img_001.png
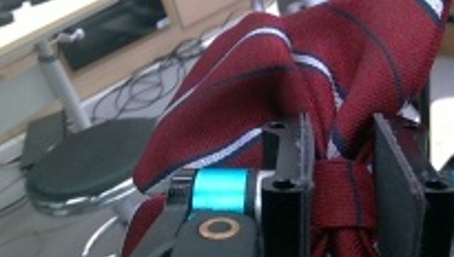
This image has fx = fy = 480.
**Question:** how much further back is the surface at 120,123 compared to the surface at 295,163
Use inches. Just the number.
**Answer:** 43.2

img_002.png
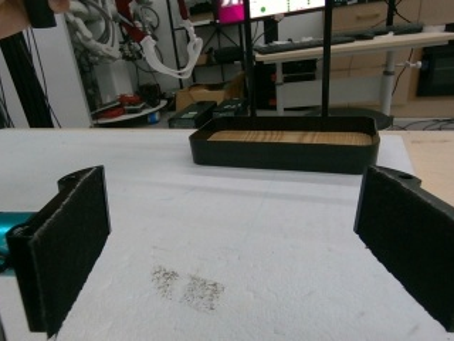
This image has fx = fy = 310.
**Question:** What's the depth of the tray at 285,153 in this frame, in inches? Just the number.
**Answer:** 12.5

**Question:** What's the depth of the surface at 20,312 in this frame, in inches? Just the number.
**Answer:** 7.2

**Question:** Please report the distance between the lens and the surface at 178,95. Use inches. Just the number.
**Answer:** 109.0

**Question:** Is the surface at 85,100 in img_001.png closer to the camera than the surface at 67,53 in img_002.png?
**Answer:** nope

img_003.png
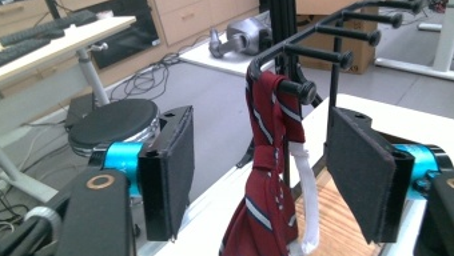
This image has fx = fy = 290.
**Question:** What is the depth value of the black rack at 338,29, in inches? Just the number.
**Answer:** 8.7

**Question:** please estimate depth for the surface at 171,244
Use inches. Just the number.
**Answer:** 12.9

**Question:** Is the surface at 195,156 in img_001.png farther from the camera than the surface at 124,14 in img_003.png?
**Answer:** nope

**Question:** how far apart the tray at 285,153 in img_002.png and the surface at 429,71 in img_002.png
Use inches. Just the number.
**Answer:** 93.1

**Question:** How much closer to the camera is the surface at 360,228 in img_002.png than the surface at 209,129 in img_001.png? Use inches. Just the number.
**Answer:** 1.3

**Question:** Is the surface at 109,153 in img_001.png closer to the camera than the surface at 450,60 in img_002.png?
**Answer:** yep

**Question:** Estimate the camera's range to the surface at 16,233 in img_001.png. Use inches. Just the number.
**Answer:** 66.2

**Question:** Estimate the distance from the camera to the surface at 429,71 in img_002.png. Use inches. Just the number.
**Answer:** 86.2

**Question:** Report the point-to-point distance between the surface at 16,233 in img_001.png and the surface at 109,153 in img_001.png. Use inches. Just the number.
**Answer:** 31.7

